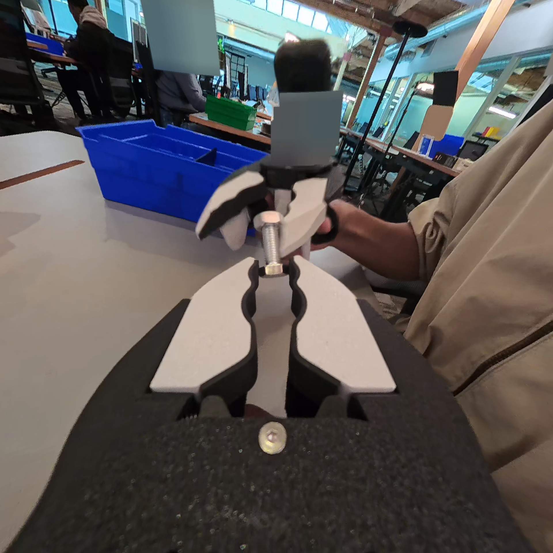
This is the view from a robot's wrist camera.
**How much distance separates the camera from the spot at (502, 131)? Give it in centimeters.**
roughly 406.0 cm

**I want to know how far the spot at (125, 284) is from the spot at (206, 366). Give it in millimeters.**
roughly 243 mm

